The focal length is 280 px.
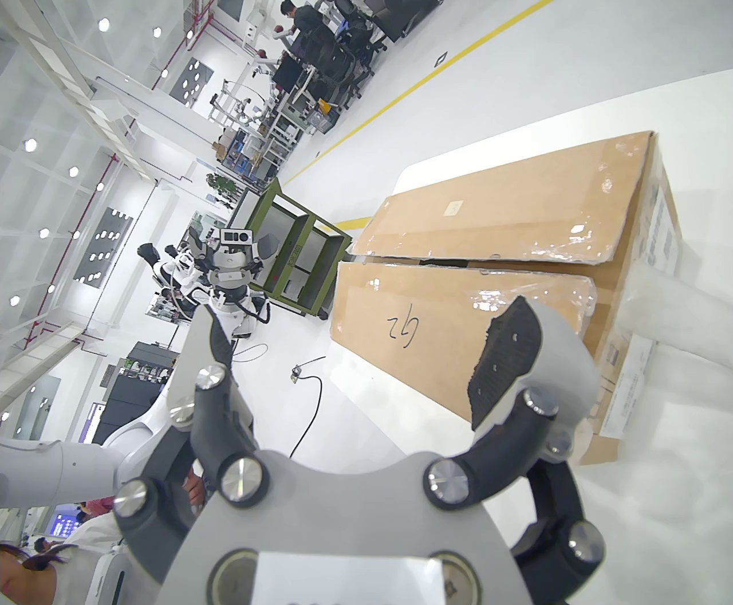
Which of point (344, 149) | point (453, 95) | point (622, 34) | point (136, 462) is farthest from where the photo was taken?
point (344, 149)

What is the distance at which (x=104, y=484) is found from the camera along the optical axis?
1.257ft

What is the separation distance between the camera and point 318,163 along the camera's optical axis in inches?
159.70

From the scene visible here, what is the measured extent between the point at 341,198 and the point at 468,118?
1453 mm

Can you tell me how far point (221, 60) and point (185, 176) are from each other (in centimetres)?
240.3

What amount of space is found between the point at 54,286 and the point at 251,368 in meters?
4.92

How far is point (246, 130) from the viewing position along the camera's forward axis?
5076mm

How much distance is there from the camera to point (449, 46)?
226.4 cm

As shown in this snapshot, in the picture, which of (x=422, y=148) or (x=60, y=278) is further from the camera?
(x=60, y=278)

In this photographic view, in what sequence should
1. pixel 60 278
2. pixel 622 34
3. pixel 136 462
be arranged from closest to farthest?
pixel 136 462, pixel 622 34, pixel 60 278

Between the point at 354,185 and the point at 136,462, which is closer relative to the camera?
the point at 136,462

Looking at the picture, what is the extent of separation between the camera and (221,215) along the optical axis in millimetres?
5674

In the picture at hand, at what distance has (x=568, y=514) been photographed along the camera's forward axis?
6.1cm

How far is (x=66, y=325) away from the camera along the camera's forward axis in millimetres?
4803

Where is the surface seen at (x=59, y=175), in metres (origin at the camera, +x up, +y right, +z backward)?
(1.966, -5.044, -4.240)

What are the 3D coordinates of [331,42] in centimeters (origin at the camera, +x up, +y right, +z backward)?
(325.2, -34.0, -339.8)

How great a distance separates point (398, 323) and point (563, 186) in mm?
189

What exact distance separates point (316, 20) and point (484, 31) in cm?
246.1

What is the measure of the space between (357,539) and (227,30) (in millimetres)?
7618

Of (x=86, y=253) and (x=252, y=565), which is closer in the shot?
(x=252, y=565)

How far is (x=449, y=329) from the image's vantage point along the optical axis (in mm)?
242

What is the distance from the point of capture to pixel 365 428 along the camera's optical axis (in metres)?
1.40

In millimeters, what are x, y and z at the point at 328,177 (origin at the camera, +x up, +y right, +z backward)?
(1450, -370, -3465)
